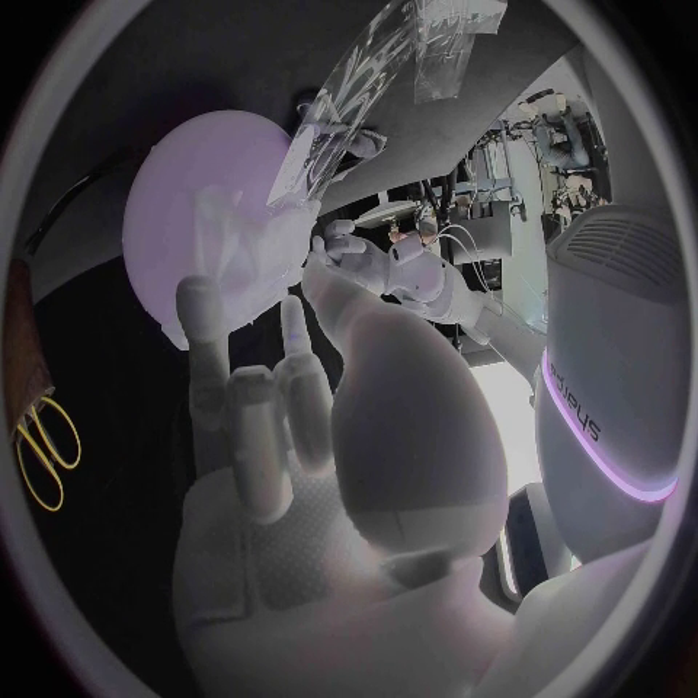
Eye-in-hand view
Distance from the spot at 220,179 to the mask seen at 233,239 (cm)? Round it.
Roughly 3 cm in a straight line.
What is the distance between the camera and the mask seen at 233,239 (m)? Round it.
That's 0.11 m.
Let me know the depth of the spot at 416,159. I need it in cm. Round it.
Estimated at 35 cm.
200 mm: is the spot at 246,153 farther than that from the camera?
Nope.
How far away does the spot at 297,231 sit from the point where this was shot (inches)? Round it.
It's 6 in away.
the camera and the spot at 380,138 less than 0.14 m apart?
Nope.
